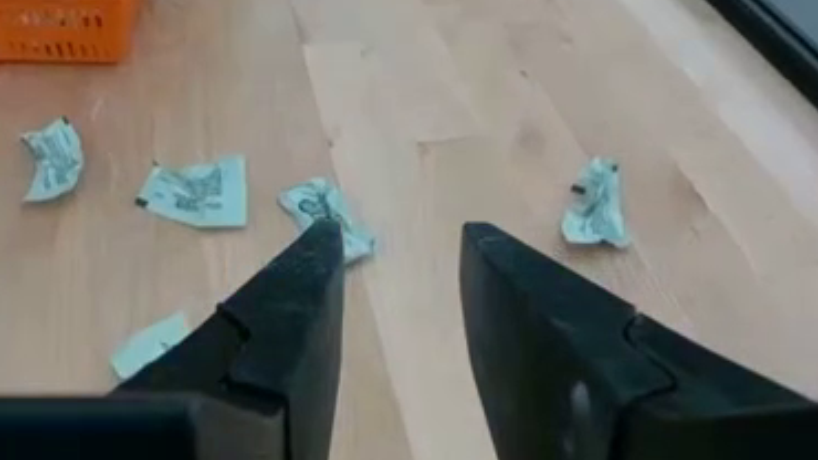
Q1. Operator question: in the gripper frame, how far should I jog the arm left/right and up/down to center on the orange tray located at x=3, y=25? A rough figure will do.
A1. 20 centimeters left, 3 centimeters down

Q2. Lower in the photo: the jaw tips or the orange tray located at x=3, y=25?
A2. the jaw tips

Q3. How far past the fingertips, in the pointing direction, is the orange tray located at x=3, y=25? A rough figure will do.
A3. 31 centimeters

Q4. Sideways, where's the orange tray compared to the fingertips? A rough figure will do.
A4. 20 centimeters left

